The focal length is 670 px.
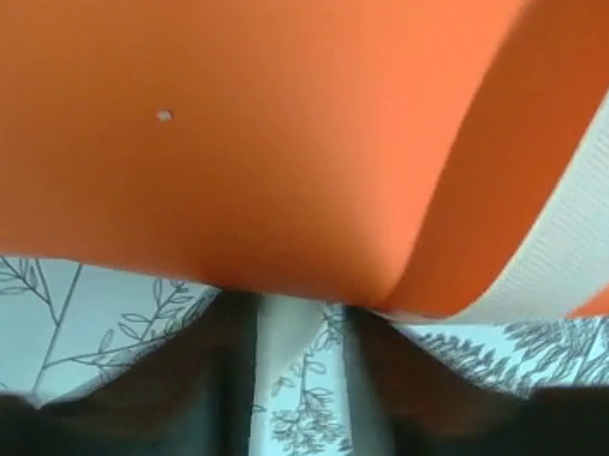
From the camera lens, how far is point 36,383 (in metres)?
0.166

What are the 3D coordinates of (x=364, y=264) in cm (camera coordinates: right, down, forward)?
(1.1, 0.7, 12.5)

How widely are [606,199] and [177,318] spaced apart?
0.096m

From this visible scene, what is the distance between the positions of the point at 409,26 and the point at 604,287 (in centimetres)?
5.5

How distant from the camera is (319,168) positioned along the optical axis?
0.383 ft

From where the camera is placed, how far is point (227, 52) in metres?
0.109

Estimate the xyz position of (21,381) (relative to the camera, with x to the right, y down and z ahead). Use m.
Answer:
(-0.070, 0.038, 0.166)

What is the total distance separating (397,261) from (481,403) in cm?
5.0

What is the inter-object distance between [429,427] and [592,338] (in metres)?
0.114

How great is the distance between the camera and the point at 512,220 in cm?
11.2

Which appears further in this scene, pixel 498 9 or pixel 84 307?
pixel 84 307

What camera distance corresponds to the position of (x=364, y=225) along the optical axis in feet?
0.396

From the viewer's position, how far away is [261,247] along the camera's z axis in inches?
4.99

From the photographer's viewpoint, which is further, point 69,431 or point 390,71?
point 390,71

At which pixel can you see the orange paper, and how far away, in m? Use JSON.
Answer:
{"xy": [93, 26], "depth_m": 0.107}

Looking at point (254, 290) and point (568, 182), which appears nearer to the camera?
point (568, 182)

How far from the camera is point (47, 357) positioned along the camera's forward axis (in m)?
0.162

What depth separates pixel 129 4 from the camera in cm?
10.6
